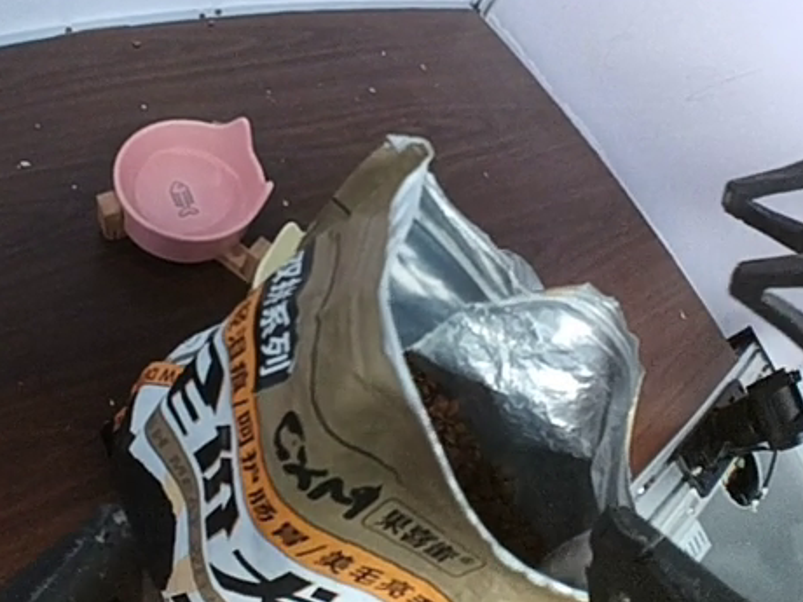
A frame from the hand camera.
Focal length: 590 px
What's the range from the camera to the pink bowl? Somewhere near 502 mm.
What's the pink bowl's width? I'd put it at 124 mm.
From this vantage point, how far off is the bag? About 160 mm.
